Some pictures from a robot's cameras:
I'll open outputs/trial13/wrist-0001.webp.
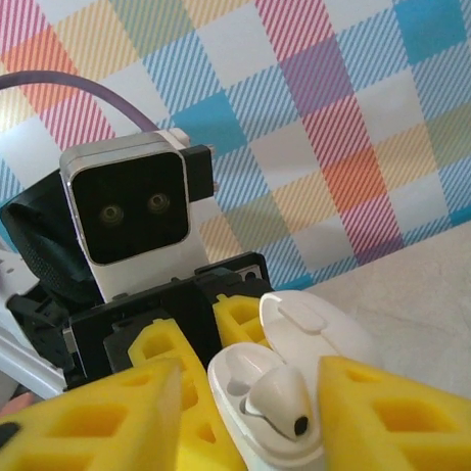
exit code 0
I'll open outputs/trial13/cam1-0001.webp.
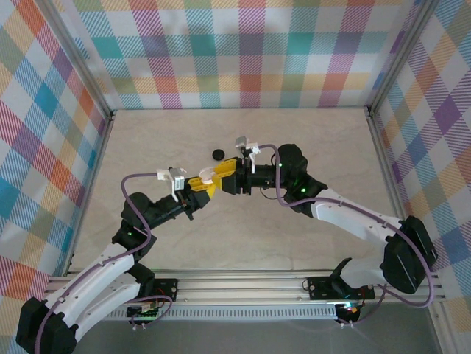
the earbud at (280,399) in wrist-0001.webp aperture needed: 15 mm
